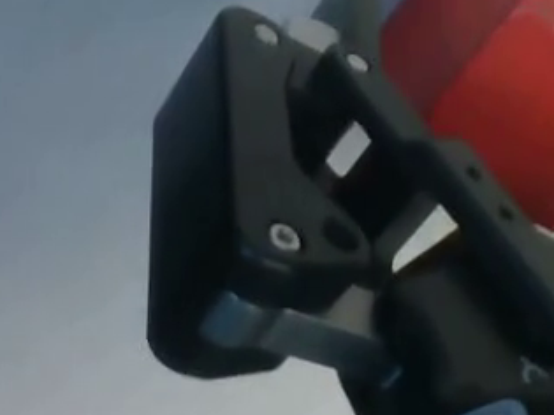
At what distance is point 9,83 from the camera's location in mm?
281

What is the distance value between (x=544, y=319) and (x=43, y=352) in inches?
9.09

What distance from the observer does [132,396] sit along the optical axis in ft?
1.186

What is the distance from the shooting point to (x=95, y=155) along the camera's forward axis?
0.969ft

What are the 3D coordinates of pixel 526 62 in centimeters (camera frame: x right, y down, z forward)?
(5.1, -3.0, 21.5)

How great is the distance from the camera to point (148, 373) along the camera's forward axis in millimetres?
354

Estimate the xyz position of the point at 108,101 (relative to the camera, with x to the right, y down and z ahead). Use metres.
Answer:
(-0.043, -0.027, 0.284)

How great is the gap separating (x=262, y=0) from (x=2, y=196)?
95mm

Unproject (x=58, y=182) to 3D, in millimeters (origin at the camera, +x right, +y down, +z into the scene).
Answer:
(-59, -7, 301)

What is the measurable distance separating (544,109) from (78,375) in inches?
7.62

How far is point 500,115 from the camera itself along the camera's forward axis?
223mm

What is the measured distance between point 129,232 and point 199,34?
0.230ft

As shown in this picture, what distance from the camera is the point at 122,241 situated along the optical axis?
0.316 metres

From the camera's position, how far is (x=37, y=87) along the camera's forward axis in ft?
0.923

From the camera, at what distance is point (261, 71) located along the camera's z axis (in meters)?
0.178

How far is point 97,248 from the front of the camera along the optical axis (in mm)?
318

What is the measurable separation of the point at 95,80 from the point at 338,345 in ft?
0.495
